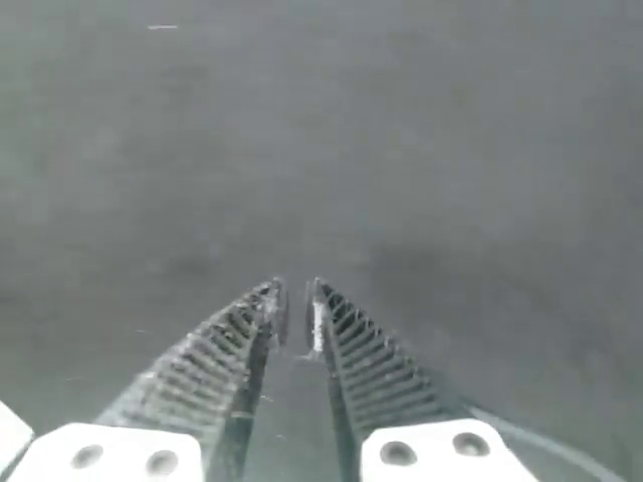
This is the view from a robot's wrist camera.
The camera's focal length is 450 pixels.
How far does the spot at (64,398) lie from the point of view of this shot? The camera is 179 mm from the spot at (64,398).
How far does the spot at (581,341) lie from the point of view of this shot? The camera is 175 mm from the spot at (581,341).
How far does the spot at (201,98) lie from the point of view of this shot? The camera is 156 mm from the spot at (201,98).
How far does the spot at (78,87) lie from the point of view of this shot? The camera is 156 mm from the spot at (78,87).
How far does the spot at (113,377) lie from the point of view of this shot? The camera is 177 mm from the spot at (113,377).
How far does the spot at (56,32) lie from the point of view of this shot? The camera is 152 mm from the spot at (56,32).
